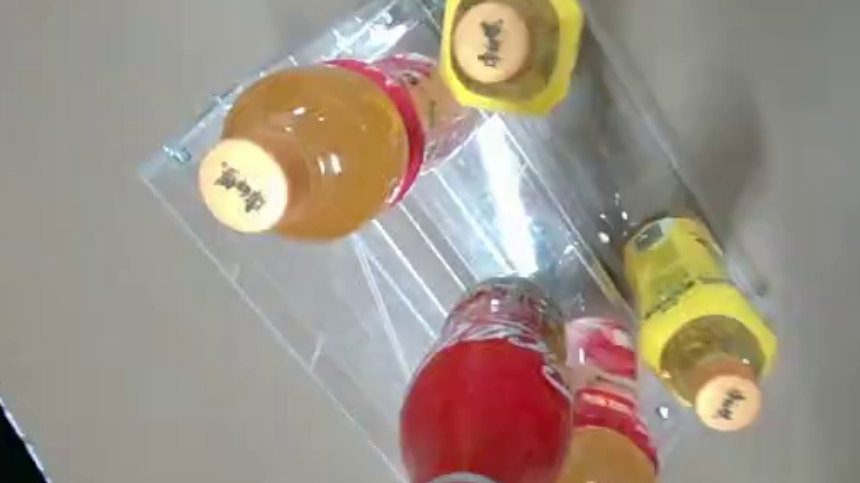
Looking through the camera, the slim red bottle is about 6.6 inches away.
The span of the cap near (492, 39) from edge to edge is 1.1 inches.
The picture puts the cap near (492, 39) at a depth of 9.6 inches.
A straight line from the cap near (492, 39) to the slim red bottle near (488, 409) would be 5.8 inches long.
